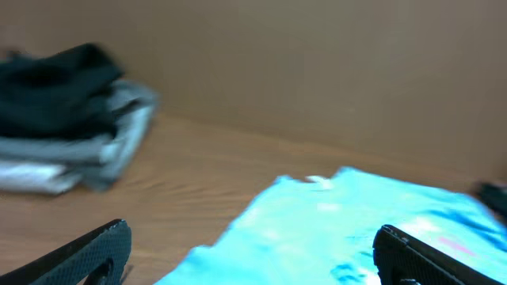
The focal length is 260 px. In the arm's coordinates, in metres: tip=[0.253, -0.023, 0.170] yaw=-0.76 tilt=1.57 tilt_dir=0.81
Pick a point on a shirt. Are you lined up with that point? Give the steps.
Shirt: at (357, 229)
Going straight down, the gripper lands: below the picture
Error right in the picture ≈ 0.227 m
Error up in the picture ≈ 0.234 m
Picture right, in the arm's axes = (cos(yaw), sin(yaw)) = (cos(-0.76), sin(-0.76)) = (0.725, -0.689)
Picture up, in the arm's axes = (-sin(yaw), cos(yaw)) = (0.689, 0.725)
Move = error right × picture right + error up × picture up = 0.227 × (0.725, -0.689) + 0.234 × (0.689, 0.725) = (0.326, 0.013) m
New position = tip + move = (0.253, -0.023) + (0.326, 0.013) = (0.579, -0.010) m
Distance to move = √(0.326² + 0.013²) = 0.326 m
Lined up (within 0.02 m)? 0.326 ≥ 0.02, so no
